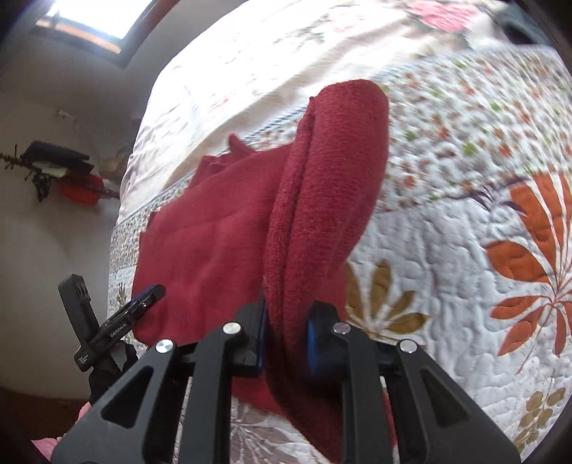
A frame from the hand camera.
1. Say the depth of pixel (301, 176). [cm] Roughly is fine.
About 10 cm
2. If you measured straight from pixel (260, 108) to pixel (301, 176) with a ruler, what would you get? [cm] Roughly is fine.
About 27 cm
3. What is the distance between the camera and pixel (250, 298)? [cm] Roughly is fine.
About 21 cm
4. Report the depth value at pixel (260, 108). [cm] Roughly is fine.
About 30 cm
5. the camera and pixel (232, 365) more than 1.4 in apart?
Yes
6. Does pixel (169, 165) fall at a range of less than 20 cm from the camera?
No
